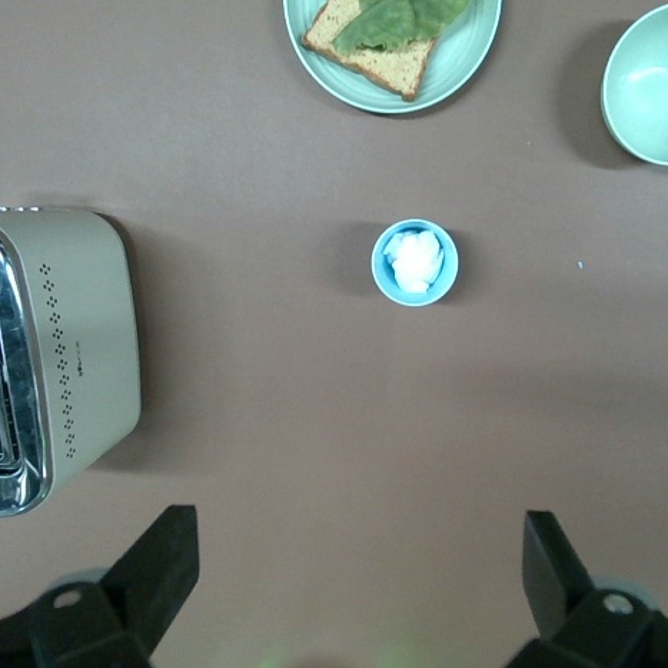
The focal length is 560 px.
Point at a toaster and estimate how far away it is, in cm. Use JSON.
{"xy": [37, 371], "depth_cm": 43.2}
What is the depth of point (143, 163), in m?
0.565
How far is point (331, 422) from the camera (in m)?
0.618
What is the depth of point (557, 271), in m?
0.573
